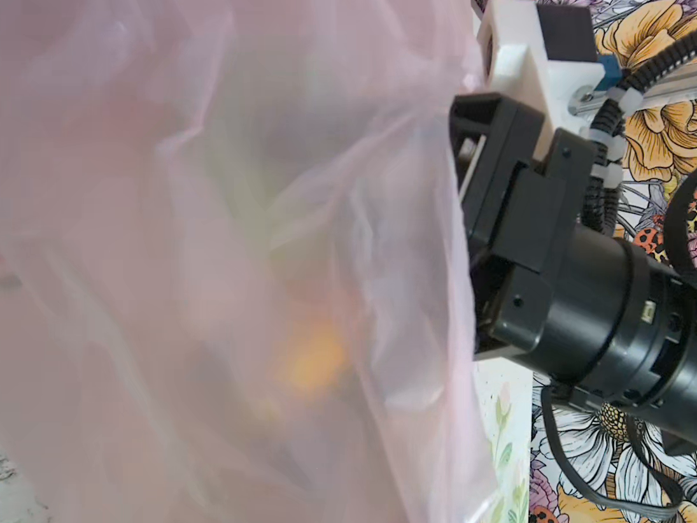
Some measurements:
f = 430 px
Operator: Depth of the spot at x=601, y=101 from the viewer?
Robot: 6.8 inches
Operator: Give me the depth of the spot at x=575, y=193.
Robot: 4.8 inches
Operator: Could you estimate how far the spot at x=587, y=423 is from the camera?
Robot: 26.9 inches
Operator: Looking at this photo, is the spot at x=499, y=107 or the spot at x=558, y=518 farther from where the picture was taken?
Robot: the spot at x=558, y=518
